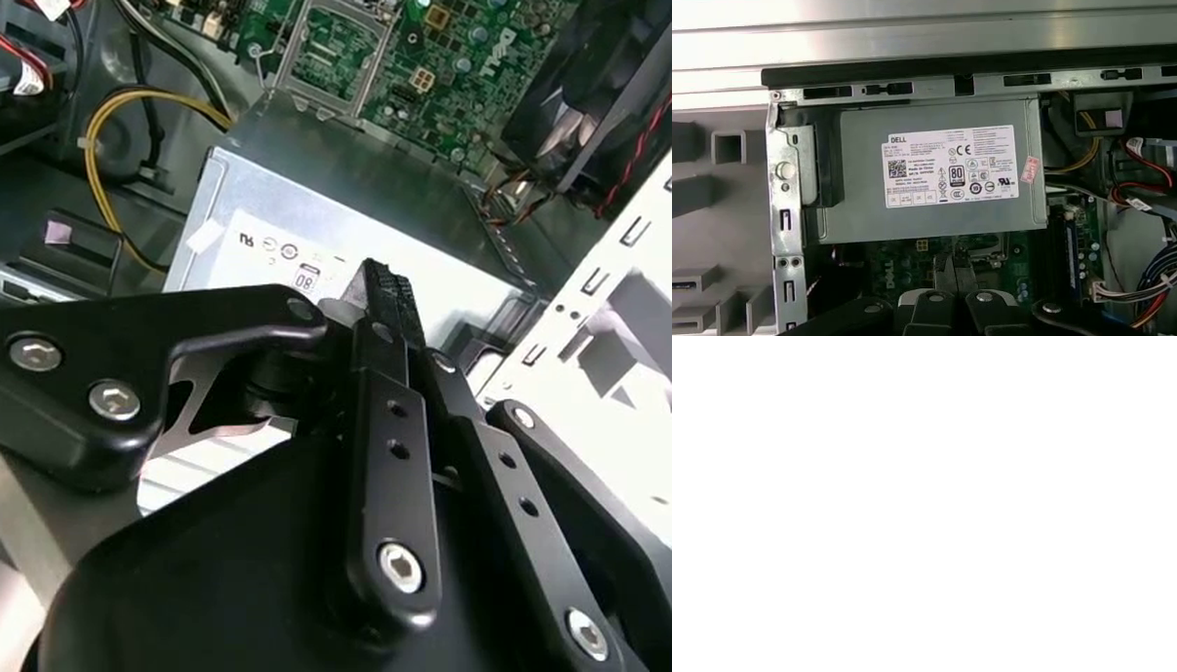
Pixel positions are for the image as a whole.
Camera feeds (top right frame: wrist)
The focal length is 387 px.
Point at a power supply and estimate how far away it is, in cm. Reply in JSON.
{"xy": [941, 170], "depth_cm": 22.4}
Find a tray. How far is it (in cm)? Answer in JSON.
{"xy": [679, 200], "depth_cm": 32.2}
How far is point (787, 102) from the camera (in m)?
0.214
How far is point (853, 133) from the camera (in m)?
0.223
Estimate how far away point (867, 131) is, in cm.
22.3
